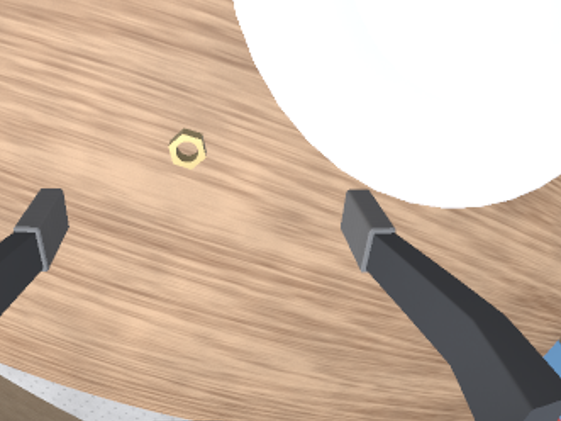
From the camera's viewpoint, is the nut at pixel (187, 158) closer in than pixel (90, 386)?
Yes
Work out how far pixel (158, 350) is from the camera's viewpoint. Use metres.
Around 0.280m
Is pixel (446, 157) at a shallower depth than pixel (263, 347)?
Yes
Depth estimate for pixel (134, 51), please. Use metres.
Around 0.182m
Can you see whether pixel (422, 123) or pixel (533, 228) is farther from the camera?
Pixel (533, 228)
